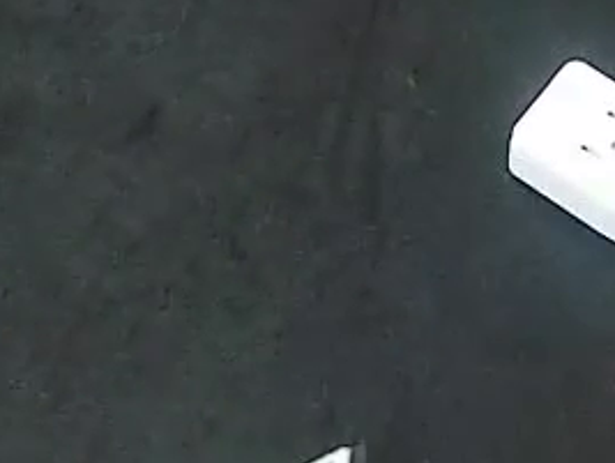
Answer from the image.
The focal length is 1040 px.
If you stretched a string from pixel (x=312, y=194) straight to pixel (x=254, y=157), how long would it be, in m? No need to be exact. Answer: 0.02 metres or so.
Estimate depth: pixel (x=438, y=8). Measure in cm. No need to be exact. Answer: 30 centimetres, roughly.
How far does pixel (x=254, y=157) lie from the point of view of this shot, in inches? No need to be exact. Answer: It's about 11 inches away.
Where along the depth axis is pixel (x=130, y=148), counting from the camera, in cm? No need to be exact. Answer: Estimated at 29 centimetres.
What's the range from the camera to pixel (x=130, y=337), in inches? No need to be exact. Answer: I'd say 11 inches.
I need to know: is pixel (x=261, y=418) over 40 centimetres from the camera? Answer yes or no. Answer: no
